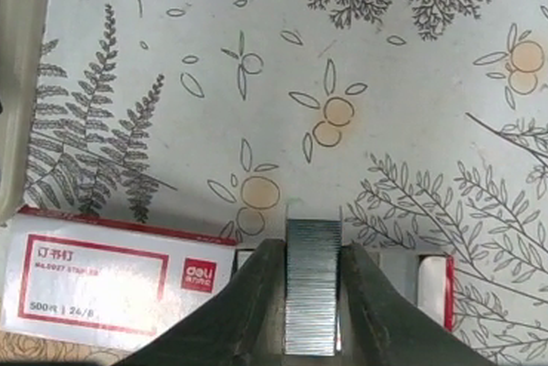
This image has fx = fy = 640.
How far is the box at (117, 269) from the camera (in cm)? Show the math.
Actual size ~ 4.0 cm
Endpoints: (105, 347), (125, 224)
Apparent size = sqrt((125 - 105)**2 + (347 - 224)**2) = 125 px
Distance from the camera = focal length * actual size / apparent size = 640 * 4.0 / 125 = 20.5 cm
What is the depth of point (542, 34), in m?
0.197
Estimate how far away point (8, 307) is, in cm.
19.7
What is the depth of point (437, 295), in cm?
20.0
